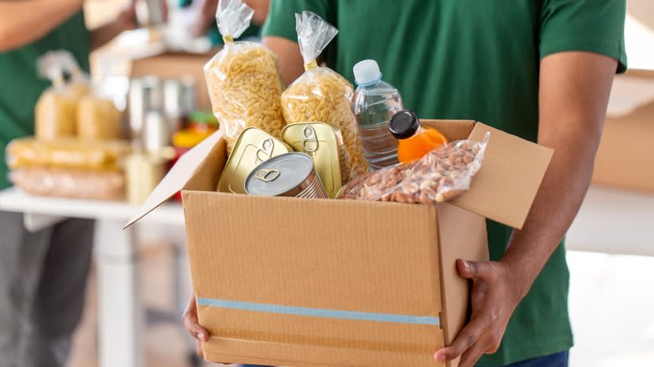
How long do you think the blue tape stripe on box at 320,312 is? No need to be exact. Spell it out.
thirty-one centimetres
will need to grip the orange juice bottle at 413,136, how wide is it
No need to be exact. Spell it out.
seven centimetres
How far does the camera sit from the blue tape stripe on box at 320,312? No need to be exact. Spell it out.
one hundred fifty-five centimetres
